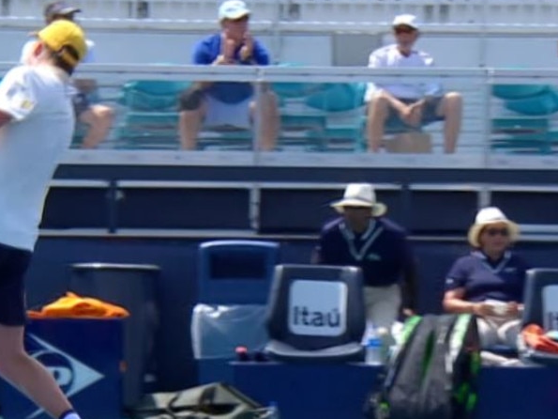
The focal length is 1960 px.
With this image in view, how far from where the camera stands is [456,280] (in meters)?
11.7

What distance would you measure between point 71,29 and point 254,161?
16.1 ft

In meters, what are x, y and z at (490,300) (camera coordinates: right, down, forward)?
(1.25, 0.54, 11.58)

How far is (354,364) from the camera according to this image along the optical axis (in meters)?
10.7

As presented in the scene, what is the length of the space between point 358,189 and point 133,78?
1705mm

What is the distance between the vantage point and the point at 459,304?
1153cm

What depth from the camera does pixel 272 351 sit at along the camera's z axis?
35.7 ft

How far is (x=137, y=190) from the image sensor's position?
12759 millimetres

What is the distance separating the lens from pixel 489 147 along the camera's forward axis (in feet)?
40.7

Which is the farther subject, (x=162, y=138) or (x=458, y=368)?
(x=162, y=138)

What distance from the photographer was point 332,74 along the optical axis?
12.3m

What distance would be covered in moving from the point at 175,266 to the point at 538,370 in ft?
8.63

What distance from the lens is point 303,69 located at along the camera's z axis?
12.3 m

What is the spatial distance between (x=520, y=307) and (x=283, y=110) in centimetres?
205

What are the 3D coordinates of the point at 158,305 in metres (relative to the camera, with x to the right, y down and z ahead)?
(-0.74, 0.59, 12.16)

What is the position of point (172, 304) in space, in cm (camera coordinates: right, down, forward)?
(-66, 59, 1221)

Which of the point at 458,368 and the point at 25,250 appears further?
the point at 458,368

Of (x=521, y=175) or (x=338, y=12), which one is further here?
(x=338, y=12)

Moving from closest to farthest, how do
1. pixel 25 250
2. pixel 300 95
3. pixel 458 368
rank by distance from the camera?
pixel 25 250
pixel 458 368
pixel 300 95

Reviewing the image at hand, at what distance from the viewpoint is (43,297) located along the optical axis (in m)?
12.1

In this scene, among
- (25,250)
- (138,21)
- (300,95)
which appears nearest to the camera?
(25,250)

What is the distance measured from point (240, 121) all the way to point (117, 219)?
103 centimetres

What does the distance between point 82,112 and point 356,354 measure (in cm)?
274
